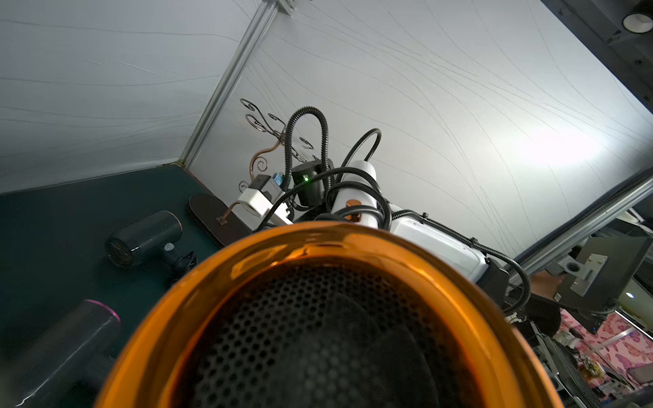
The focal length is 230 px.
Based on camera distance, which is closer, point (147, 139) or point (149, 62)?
point (149, 62)

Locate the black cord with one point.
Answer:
(356, 184)

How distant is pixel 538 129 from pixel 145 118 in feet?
3.29

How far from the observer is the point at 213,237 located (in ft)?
2.02

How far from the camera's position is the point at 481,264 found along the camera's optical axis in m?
0.39

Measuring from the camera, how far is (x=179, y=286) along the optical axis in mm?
65

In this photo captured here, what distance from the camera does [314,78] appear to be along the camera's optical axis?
0.67 metres

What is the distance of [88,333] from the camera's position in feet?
0.97

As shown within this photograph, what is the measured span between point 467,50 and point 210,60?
2.201ft

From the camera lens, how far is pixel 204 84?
2.146 feet

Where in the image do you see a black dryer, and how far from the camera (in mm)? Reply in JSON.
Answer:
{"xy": [145, 236], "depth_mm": 436}

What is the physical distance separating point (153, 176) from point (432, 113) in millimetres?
799

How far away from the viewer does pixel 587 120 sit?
1.895ft

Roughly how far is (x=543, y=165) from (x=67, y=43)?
3.392ft

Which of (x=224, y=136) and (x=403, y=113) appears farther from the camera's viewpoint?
(x=224, y=136)

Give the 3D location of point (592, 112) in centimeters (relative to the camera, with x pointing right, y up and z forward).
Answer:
(67.6, 19.8, 57.2)

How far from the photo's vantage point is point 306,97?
690mm

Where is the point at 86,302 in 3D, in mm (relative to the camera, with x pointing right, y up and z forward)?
(-325, -137, 315)

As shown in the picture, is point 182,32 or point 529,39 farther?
point 529,39
